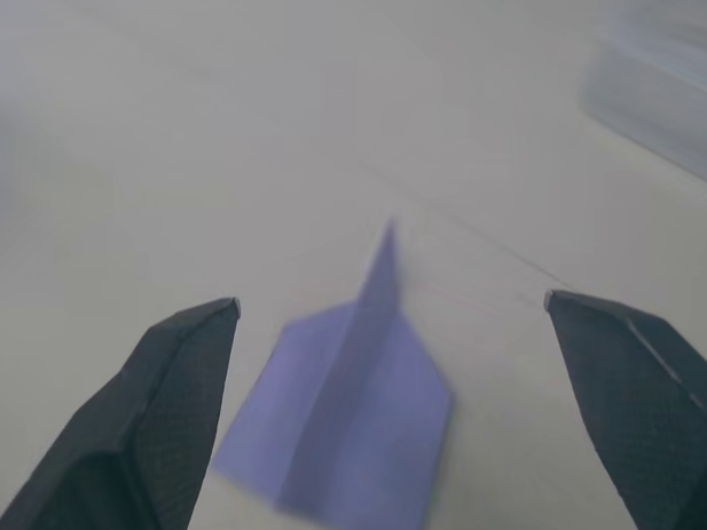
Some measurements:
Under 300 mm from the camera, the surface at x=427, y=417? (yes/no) yes
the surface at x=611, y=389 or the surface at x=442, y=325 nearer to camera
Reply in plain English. In the comparison between the surface at x=611, y=389 and the surface at x=442, y=325, the closer to the camera is the surface at x=611, y=389.
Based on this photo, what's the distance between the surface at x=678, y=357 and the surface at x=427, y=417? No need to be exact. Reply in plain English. From the surface at x=678, y=357 to the surface at x=427, y=417 it is 121 mm.
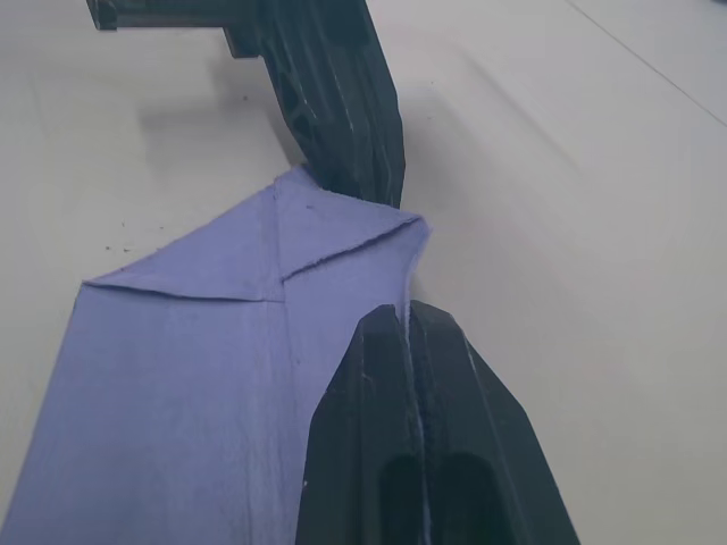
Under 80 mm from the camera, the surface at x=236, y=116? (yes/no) no
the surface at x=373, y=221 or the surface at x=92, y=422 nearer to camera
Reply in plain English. In the comparison between the surface at x=373, y=221 and the surface at x=92, y=422, the closer to the camera is the surface at x=92, y=422.
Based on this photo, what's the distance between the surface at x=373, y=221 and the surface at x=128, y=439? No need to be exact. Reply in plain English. From the surface at x=373, y=221 to the surface at x=128, y=439 it is 82 mm.
